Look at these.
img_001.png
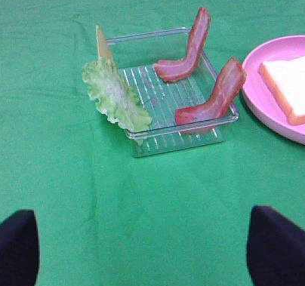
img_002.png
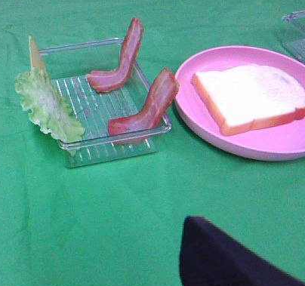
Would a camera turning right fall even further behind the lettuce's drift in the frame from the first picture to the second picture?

yes

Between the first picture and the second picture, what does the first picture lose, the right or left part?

right

